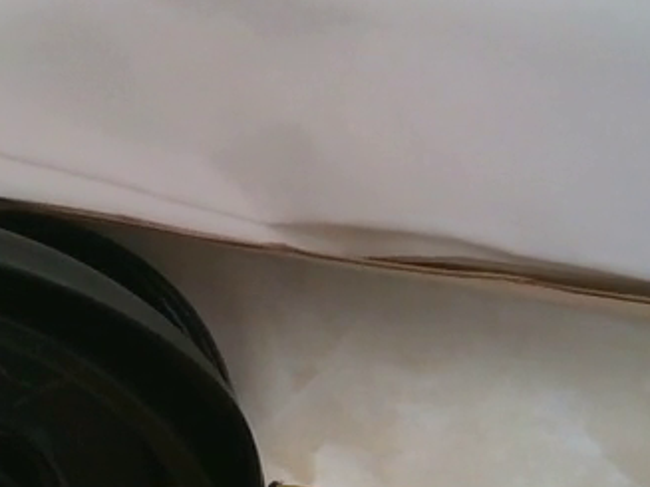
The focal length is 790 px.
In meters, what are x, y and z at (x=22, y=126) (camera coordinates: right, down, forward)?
(-0.049, -0.019, 0.123)

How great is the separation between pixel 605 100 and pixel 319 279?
2.71 inches

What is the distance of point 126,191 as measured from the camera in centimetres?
12.1

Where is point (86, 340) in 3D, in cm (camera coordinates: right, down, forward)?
(-2.3, 0.9, 7.2)

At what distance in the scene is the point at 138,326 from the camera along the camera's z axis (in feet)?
0.24

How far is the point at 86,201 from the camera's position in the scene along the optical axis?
118 millimetres

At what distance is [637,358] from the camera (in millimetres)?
179

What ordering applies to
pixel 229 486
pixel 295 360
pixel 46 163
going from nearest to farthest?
pixel 229 486, pixel 46 163, pixel 295 360

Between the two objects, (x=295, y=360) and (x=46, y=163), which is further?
(x=295, y=360)

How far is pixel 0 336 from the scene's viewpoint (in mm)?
69

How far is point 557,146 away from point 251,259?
70mm

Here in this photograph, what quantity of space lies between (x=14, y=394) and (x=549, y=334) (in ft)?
0.40

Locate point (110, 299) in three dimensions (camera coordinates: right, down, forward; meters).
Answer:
(-0.020, 0.005, 0.073)

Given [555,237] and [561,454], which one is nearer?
[555,237]

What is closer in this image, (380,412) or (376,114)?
(376,114)

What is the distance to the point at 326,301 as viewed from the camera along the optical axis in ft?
0.57

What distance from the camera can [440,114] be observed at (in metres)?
0.13

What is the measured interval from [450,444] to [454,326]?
0.03m

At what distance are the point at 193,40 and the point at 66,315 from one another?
7.5cm

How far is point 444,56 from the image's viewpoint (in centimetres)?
13.7

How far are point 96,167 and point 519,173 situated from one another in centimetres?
6.8

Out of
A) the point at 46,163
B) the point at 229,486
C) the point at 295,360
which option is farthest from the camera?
the point at 295,360

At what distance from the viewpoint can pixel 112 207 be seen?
11.8 cm
